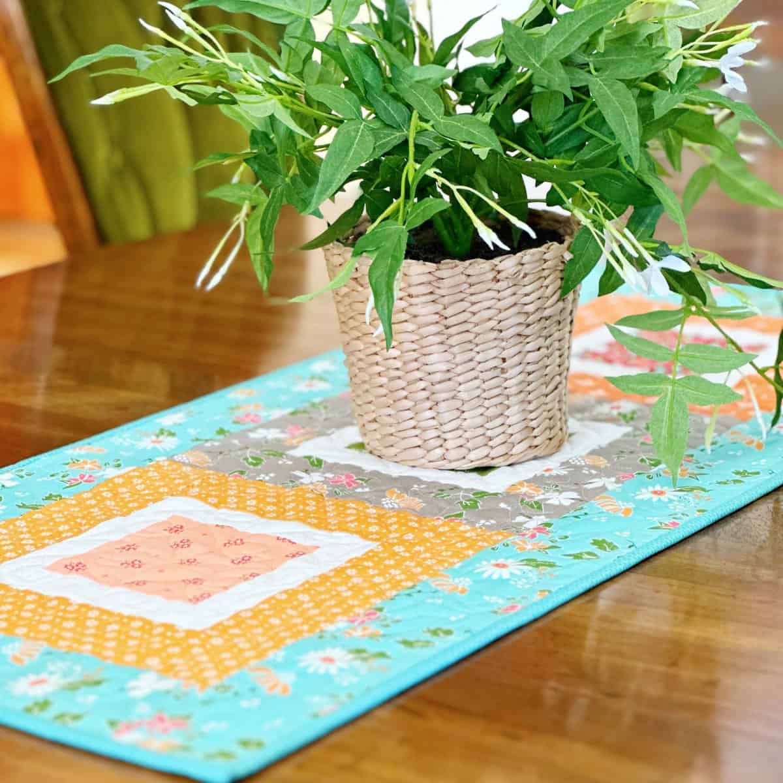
Question: Do you know how wide the woven basket planter is?
Answer: Just about 15.0cm.

Question: What is the depth value of the woven basket planter?
Answer: 118.3cm from the camera.

